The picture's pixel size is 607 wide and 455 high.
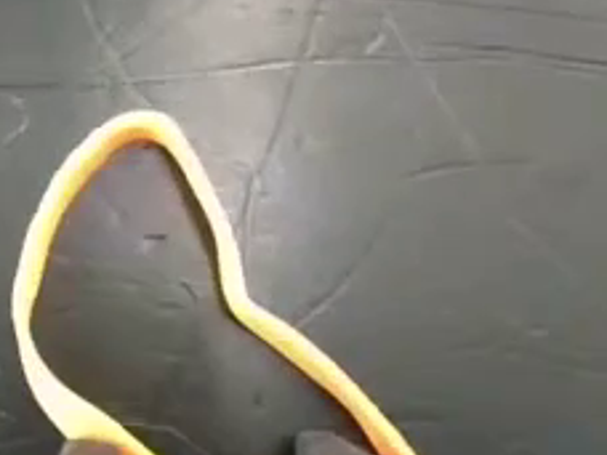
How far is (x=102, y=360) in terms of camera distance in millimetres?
94

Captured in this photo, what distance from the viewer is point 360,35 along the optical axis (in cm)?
10.6

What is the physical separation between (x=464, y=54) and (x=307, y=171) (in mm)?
23

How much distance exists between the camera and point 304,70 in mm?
104

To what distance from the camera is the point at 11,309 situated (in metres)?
0.092

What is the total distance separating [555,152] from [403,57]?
0.021m

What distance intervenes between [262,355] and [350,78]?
3.4 centimetres

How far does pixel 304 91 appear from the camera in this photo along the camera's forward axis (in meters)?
0.104

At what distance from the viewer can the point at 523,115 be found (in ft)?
0.358

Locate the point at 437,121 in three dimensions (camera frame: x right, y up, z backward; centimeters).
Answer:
(1.5, 1.2, -10.7)

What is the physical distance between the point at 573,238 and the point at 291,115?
0.118 feet

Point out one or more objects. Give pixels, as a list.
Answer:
- rubber band (177, 405)

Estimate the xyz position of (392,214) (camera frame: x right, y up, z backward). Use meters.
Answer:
(0.010, 0.001, -0.104)

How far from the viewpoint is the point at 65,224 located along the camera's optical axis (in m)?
0.095

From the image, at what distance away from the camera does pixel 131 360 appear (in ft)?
0.311
